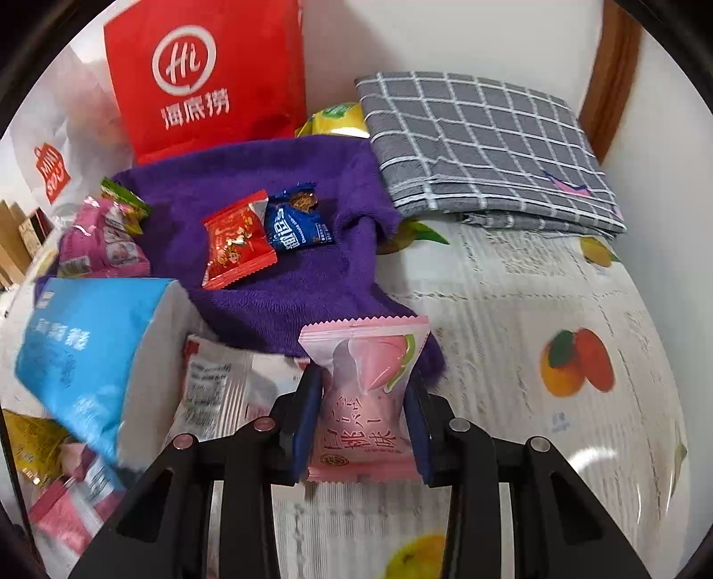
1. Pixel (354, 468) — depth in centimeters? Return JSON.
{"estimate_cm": 10.0}
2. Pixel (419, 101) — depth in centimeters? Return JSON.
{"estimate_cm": 24.8}
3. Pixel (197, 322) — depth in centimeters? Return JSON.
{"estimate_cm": 12.5}
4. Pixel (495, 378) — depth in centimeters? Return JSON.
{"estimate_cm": 13.9}
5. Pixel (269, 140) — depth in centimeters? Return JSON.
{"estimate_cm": 24.3}
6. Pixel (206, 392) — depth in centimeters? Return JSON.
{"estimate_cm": 10.6}
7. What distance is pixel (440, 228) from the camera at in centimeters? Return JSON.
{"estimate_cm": 20.8}
